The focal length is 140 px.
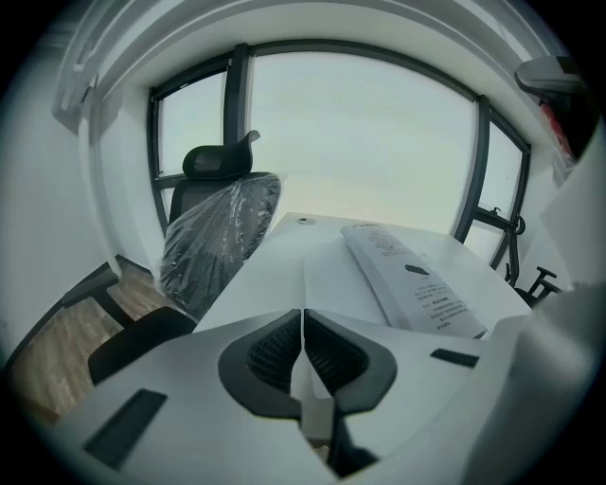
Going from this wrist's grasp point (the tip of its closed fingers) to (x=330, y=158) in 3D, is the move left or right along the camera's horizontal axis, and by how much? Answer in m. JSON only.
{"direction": "right", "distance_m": 0.164}

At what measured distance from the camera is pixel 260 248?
357 mm

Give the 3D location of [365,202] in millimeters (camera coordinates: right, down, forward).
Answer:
(420, -264, 894)

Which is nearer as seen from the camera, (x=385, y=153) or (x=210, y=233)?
(x=210, y=233)

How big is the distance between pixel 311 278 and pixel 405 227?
0.574 meters

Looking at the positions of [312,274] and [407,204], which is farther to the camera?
[407,204]

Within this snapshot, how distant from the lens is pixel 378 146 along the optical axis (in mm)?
726

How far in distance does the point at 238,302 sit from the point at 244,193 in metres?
0.302

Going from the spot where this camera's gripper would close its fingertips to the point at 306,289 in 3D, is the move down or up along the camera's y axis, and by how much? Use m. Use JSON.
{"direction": "down", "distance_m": 0.031}

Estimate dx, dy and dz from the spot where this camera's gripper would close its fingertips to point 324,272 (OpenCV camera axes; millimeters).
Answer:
(35, 10, 177)

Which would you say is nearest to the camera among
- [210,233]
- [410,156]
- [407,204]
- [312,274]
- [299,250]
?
[312,274]

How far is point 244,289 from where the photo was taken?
235mm

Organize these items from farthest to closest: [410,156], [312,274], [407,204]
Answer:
[407,204] → [410,156] → [312,274]

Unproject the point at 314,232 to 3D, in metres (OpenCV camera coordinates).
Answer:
(0.038, -0.030, 0.461)

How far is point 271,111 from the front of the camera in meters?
0.699

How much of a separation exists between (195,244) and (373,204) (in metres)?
1.001

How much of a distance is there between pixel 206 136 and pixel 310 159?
2.523ft

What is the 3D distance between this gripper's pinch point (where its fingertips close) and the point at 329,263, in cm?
20.9

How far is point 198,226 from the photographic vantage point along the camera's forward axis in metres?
0.428

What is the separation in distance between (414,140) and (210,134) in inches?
53.74

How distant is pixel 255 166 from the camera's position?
875mm

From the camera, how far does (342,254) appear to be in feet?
1.149

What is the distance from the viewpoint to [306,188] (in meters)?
0.906

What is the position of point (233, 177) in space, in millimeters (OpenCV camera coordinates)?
(-225, -208, 415)

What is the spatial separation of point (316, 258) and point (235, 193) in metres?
0.311

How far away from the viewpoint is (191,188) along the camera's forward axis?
0.469 meters

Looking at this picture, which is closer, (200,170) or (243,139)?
(243,139)
